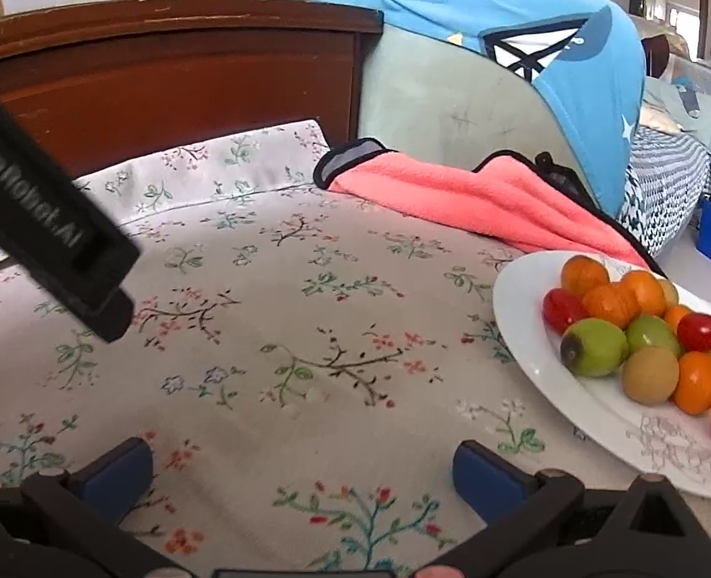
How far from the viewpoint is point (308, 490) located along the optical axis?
0.460ft

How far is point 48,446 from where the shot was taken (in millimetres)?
138

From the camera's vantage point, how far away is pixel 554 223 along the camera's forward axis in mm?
333

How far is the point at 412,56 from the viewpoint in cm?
46.7

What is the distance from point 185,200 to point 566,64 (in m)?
0.35

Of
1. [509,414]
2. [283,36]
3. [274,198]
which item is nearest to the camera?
[509,414]

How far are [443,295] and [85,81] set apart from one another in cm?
31.0

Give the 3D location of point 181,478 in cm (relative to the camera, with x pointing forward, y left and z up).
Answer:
(13.7, 5.7, -6.3)

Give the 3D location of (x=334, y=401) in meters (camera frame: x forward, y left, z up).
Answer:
(0.177, 0.008, -0.044)

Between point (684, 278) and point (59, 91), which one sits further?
point (684, 278)

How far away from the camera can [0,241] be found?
73 mm

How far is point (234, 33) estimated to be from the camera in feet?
1.22

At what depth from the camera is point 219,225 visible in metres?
0.31

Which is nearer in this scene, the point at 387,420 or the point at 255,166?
the point at 387,420

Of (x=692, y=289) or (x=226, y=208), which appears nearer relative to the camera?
(x=226, y=208)

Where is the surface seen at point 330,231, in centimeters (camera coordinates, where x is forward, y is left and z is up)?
(31.8, 1.7, 3.9)

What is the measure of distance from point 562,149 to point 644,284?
0.20 metres

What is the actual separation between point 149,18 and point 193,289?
0.778ft

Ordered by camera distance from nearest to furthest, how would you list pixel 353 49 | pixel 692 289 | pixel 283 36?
1. pixel 283 36
2. pixel 353 49
3. pixel 692 289

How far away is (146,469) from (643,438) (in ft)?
0.62

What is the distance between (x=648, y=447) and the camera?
153 mm

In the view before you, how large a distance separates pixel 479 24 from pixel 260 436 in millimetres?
426

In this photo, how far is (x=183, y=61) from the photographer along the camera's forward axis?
34.8cm
